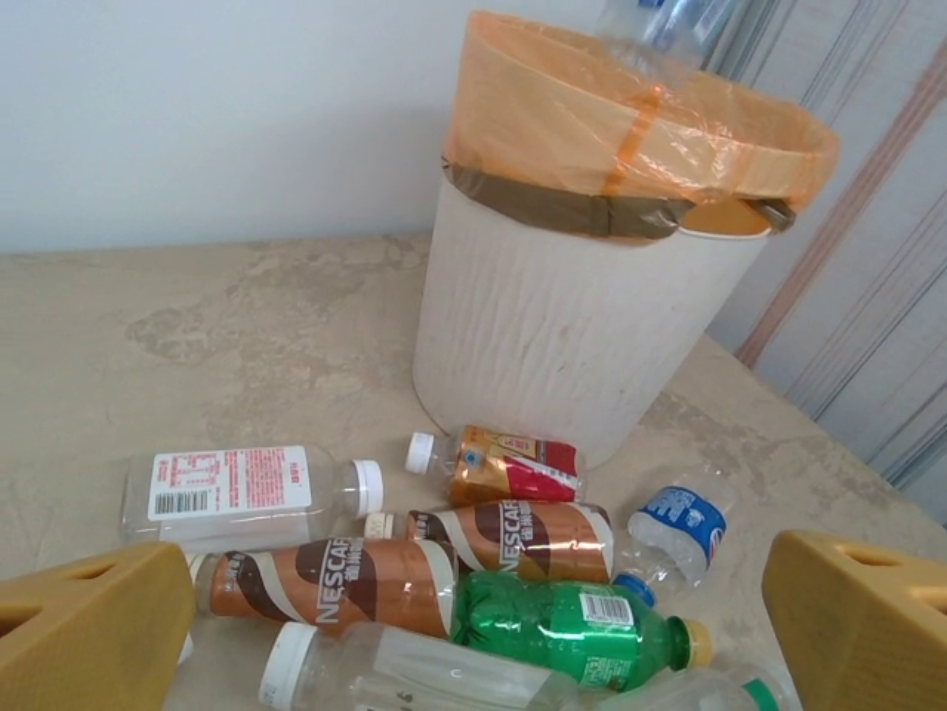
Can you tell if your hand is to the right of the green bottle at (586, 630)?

No

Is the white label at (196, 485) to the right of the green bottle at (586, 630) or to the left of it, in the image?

left

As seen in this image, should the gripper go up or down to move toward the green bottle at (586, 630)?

down

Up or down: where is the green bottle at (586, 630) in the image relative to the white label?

down

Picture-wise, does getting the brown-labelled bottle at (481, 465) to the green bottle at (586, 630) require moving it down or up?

down

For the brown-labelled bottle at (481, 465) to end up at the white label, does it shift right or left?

left

